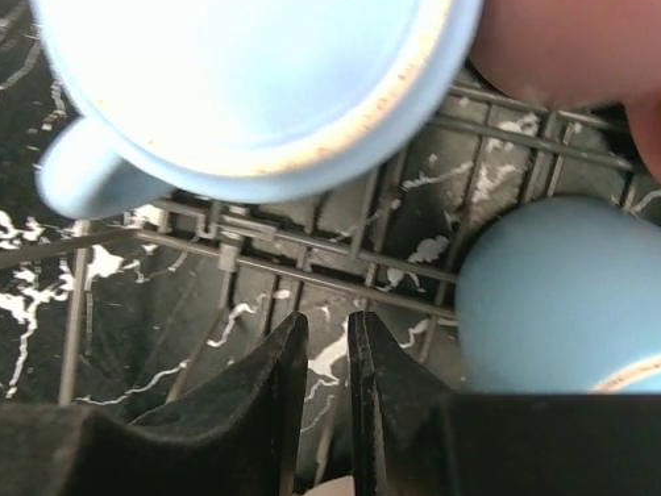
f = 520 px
Q: Distance of the big blue cup at <238, 49> relative to the spot at <412, 296>? I need it in inches.
A: About 5.1 inches.
Q: What's the depth to the big blue cup at <238, 49>? I need it in inches.
A: About 4.4 inches.
Q: Please determine how far apart the spot at <356, 220> and the spot at <55, 276> are. I need it in inches.
A: About 5.5 inches.
